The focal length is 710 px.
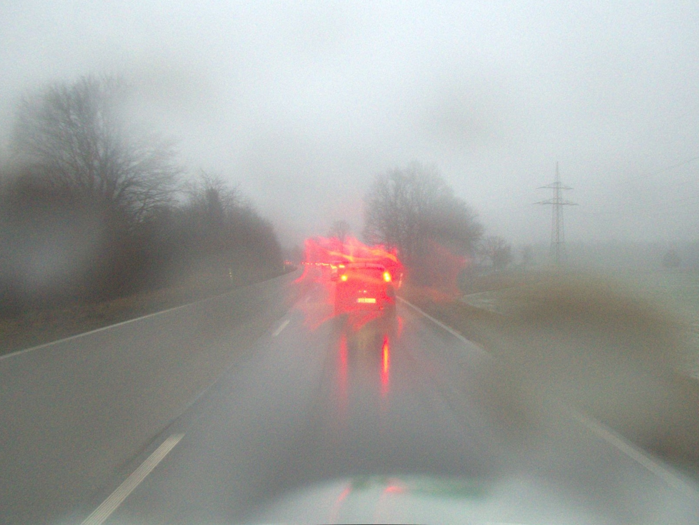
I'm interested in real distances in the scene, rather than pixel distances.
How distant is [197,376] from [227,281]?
30743mm

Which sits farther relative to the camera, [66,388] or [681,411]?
[66,388]

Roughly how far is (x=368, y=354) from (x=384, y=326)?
81 cm

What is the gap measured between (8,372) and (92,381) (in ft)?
5.32

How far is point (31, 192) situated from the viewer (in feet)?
98.0

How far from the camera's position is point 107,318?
58.5ft

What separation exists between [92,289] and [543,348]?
21074 millimetres

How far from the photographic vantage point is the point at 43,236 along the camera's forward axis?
25.7 m

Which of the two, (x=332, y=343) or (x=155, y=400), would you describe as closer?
(x=155, y=400)

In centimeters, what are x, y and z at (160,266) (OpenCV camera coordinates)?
(-1060, 20, 4006)

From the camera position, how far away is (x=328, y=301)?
715 inches

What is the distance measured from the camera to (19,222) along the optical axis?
2431 centimetres

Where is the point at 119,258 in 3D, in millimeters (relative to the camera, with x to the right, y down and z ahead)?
(-10263, -162, 31752)

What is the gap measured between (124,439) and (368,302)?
12.1m

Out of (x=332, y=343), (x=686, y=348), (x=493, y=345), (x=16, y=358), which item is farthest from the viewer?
(x=686, y=348)

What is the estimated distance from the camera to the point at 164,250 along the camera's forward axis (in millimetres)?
40146

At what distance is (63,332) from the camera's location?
15036 millimetres

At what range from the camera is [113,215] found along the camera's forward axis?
113 ft

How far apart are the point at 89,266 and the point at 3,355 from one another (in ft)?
59.8

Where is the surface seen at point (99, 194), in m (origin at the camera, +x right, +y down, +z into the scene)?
(-12.13, -3.17, 34.64)

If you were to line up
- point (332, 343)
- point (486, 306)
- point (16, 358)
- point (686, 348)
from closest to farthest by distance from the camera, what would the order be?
point (16, 358) < point (332, 343) < point (486, 306) < point (686, 348)

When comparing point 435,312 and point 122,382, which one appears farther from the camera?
point 435,312

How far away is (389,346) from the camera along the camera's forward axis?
18110 millimetres
